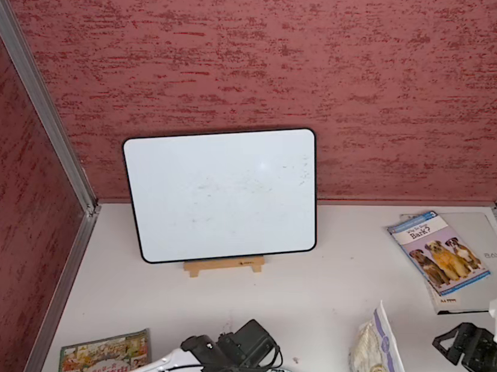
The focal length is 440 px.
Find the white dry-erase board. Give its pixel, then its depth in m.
(204, 196), 0.975 m
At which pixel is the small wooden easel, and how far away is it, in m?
(256, 263), 1.069 m
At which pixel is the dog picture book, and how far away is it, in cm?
(449, 267), 106.4 cm
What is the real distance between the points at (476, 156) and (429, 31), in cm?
39.0
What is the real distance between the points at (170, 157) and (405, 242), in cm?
61.6
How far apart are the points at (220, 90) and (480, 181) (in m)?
0.75
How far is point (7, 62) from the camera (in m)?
0.91
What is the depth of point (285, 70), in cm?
96.1
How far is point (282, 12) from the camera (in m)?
0.86
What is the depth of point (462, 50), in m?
0.93
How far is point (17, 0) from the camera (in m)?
0.86
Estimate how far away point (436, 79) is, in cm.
98.0
